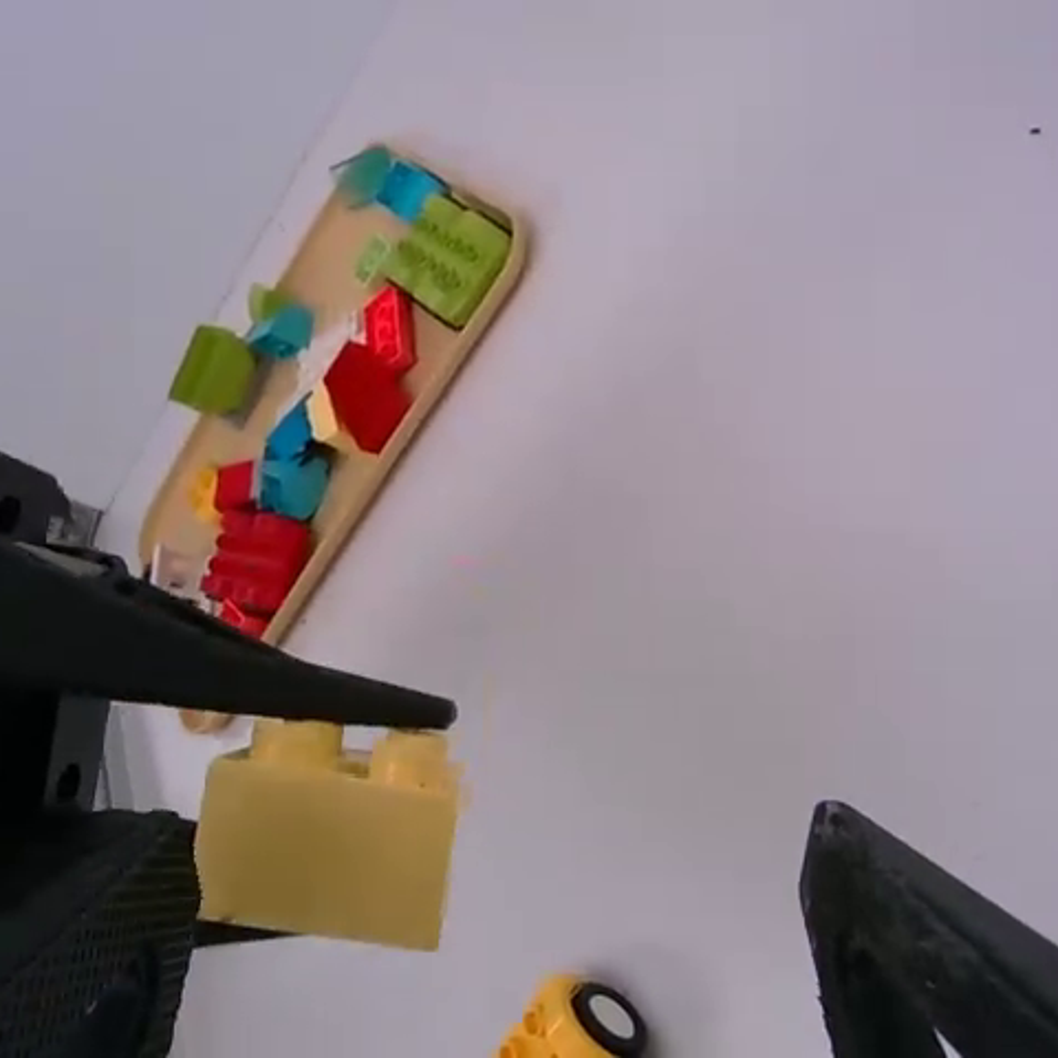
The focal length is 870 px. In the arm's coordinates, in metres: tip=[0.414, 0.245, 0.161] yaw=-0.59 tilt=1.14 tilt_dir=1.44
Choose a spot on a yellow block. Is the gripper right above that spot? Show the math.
Yellow block: at (322, 847)
Where the gripper would land: (1043, 937)
Gap right in the picture ≈ -0.027 m
Gap up in the picture ≈ 0.003 m
Picture right, in the arm's axes = (cos(yaw), sin(yaw)) = (cos(-0.59), sin(-0.59)) = (0.831, -0.556)
Picture up, in the arm's axes = (-sin(yaw), cos(yaw)) = (0.556, 0.831)
Move = gap right * picture right + gap up * picture up = -0.027 * (0.831, -0.556) + 0.003 * (0.556, 0.831) = (-0.021, 0.018) m
Goal = tip + move = (0.414, 0.245) + (-0.021, 0.018) = (0.393, 0.263) m
Distance to move = sqrt((-0.021)^2 + 0.018^2) = 0.028 m
Lined up (within 0.02 m)? 0.028 >= 0.02, so no
